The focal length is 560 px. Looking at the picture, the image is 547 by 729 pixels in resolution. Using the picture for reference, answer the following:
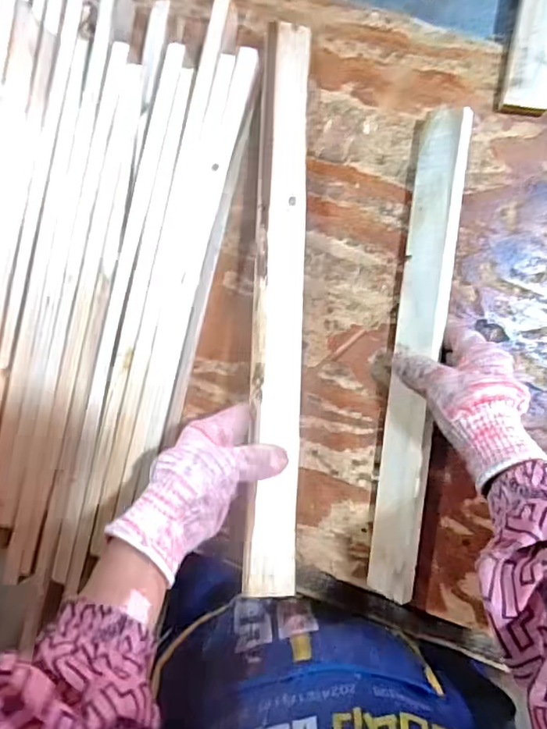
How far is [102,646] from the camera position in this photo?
0.335 meters

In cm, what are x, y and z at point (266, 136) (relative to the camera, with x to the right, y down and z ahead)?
(-0.6, -20.0, 48.7)

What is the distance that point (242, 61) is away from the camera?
48.7 centimetres

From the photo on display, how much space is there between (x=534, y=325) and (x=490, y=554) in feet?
0.797

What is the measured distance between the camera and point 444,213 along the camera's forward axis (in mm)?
471

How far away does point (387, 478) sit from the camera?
1.621 ft

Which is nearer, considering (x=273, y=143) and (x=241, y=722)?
(x=241, y=722)

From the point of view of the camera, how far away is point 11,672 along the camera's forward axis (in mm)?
292

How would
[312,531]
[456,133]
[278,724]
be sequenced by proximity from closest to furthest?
1. [278,724]
2. [456,133]
3. [312,531]

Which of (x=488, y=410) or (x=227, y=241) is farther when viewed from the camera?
(x=227, y=241)

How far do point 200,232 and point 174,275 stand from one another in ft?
0.147

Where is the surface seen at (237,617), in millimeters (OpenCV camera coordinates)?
(-34, 237, 521)

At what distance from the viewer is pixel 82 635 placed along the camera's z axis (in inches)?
13.30

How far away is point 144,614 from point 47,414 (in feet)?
0.715

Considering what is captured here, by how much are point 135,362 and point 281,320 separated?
13.9 cm

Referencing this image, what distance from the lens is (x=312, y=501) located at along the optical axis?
519 millimetres

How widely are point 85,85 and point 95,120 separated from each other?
33 millimetres

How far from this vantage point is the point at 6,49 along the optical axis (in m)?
0.470

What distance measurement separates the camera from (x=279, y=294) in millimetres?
465

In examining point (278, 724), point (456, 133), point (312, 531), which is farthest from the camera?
point (312, 531)

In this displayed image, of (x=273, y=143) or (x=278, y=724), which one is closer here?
(x=278, y=724)

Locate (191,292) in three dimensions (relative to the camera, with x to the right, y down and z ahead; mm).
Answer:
(-72, -64, 489)

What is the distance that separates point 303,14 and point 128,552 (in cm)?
48.8
